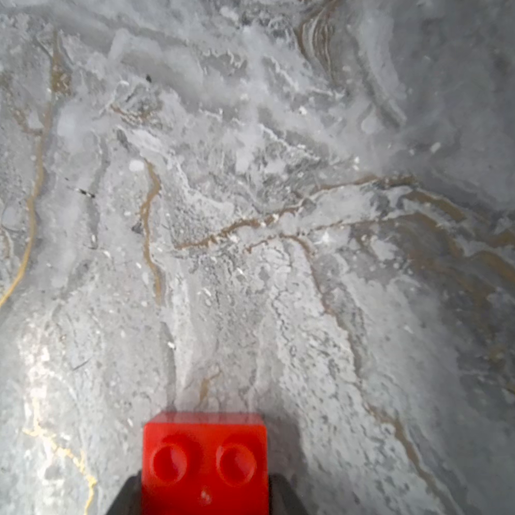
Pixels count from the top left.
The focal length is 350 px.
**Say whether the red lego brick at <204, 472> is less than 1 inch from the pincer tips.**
yes

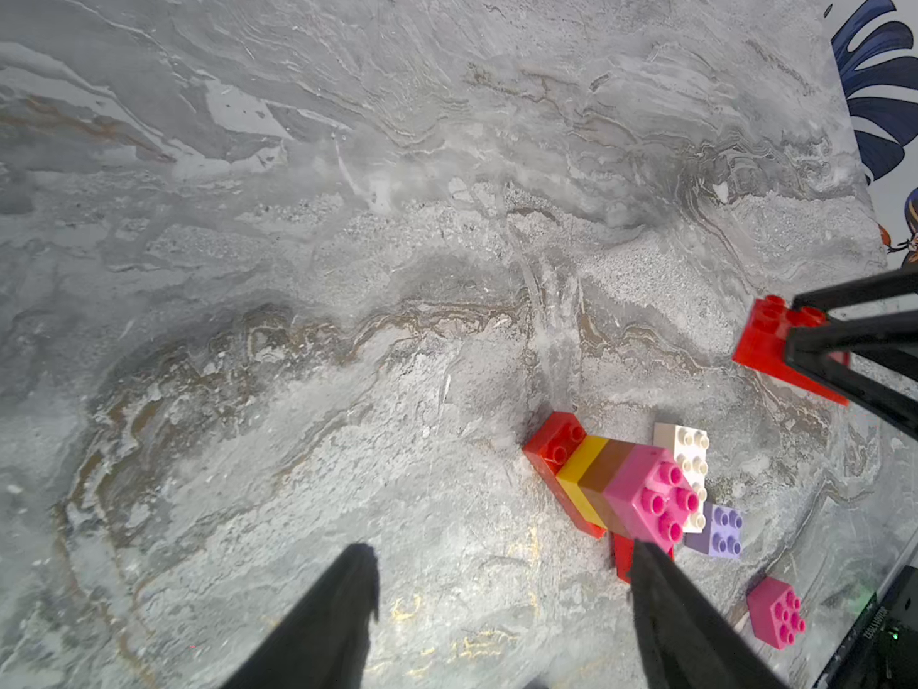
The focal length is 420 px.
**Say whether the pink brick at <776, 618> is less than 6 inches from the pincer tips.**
no

